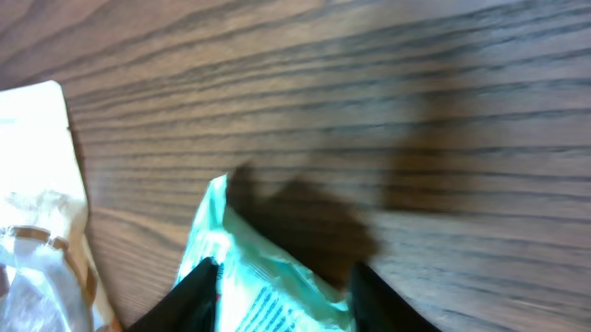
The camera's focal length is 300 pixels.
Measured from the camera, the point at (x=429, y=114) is 3.9in away.
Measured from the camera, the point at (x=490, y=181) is 3.8in away.
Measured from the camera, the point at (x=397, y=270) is 4.6in away.
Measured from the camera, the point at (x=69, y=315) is 7.0in away.
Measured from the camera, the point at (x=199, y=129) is 5.3in away.
